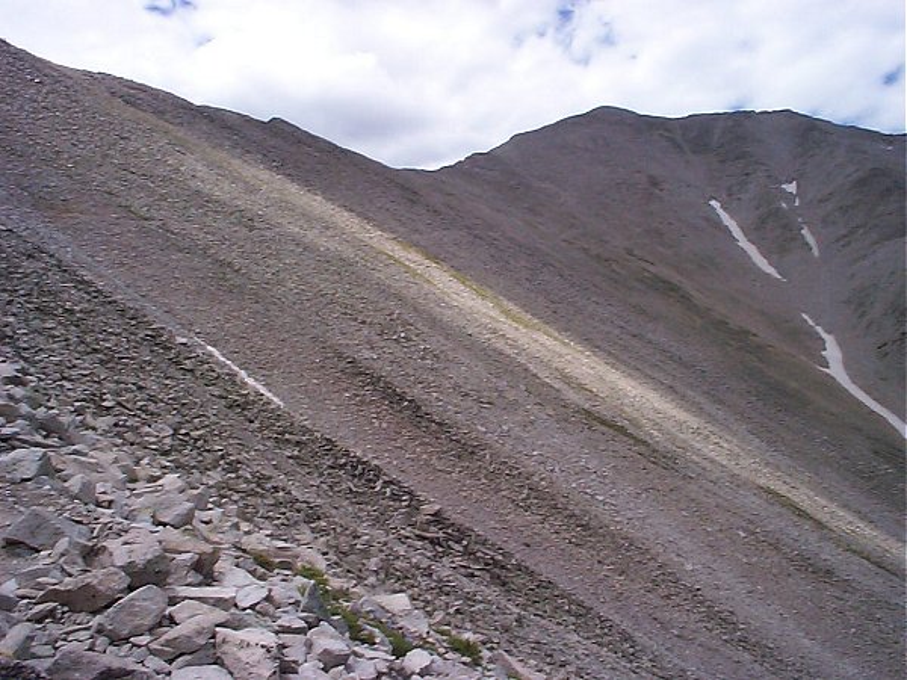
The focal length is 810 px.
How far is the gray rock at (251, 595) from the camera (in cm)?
861.7
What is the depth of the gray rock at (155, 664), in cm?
698.4
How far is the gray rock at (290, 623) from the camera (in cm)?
844.5
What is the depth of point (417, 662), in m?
9.39
